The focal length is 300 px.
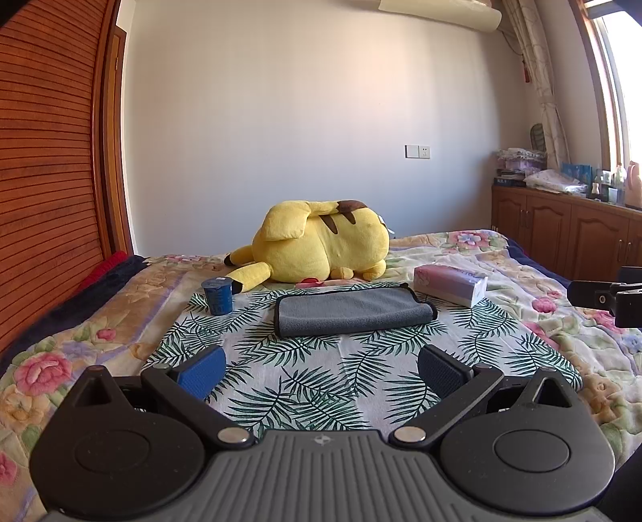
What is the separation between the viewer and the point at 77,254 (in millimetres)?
653

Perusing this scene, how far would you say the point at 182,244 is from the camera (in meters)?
1.834

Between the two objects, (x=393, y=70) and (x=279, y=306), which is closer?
(x=279, y=306)

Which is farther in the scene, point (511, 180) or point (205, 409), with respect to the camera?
point (511, 180)

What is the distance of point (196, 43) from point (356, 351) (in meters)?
2.085

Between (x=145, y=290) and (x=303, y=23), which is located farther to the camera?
(x=303, y=23)

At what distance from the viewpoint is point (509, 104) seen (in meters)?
1.620

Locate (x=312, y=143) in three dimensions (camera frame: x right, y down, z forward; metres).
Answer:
(-0.074, -0.821, 1.692)

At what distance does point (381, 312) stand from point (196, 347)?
0.350m

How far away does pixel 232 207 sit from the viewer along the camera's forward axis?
178.5 cm

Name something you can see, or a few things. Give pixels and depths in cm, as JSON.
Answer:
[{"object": "small blue cup", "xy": [217, 296], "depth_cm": 58.7}, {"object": "plump yellow plush toy", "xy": [321, 249], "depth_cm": 81.5}, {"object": "thin white sheet", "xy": [321, 385], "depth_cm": 38.6}, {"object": "quilted floral bedspread", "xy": [541, 321], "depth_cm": 52.8}, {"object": "grey towel", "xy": [352, 311], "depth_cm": 57.6}]

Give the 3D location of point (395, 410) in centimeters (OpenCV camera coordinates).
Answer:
(8.6, 15.9, 32.9)

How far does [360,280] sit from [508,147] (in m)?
1.805

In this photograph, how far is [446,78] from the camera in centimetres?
157.5

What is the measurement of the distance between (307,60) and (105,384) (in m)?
1.997

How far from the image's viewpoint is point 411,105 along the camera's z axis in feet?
5.375

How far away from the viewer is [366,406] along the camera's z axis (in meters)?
0.342

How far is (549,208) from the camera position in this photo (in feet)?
4.200
